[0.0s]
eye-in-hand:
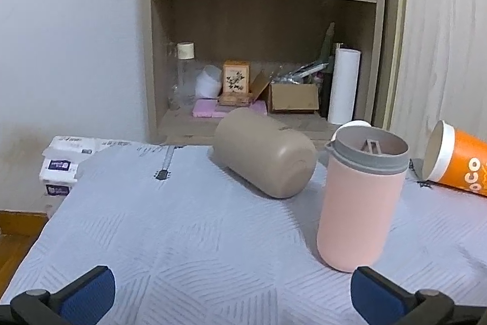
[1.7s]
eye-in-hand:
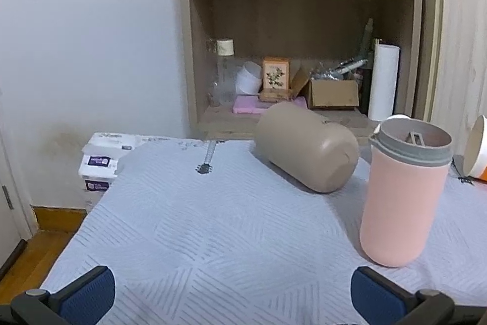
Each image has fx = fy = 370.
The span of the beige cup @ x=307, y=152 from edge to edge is three inches.
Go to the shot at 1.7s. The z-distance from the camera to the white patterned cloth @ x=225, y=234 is thirteen inches.
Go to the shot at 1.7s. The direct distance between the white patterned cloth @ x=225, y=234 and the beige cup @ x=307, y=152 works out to five inches.
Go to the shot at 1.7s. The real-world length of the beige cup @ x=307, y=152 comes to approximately five inches.
